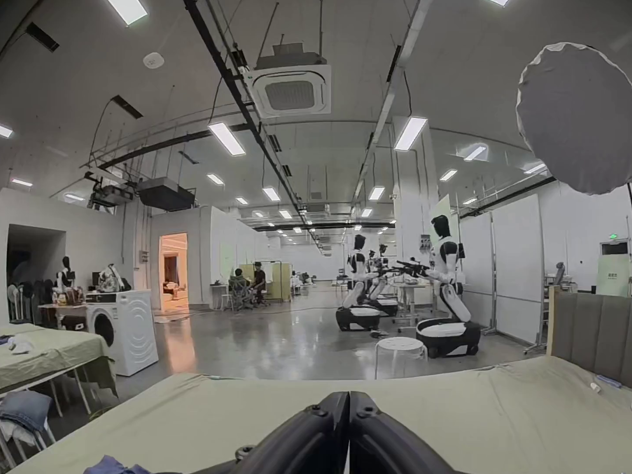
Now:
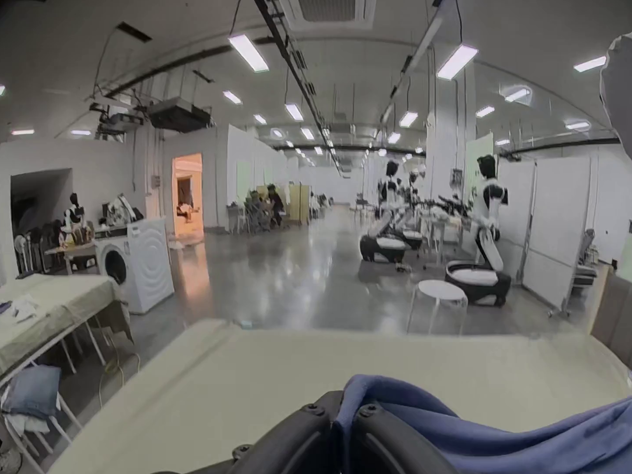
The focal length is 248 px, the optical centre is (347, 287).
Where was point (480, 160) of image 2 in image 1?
[434, 221]
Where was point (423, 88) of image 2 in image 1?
[386, 161]
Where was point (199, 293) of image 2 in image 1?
[184, 365]
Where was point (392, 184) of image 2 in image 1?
[360, 256]
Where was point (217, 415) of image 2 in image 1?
[179, 435]
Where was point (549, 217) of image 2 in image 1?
[511, 261]
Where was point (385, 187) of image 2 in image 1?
[354, 259]
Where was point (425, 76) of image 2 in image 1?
[387, 150]
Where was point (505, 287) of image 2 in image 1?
[475, 335]
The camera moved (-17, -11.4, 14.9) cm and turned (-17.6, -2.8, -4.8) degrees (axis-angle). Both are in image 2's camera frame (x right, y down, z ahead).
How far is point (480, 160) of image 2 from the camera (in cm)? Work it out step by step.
Same point in image 1: (434, 221)
Lens distortion: too large to triangulate
Estimated depth ≈ 213.4 cm
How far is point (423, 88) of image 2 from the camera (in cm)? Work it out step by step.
Same point in image 1: (386, 161)
Lens distortion: too large to triangulate
Estimated depth ≈ 520.4 cm
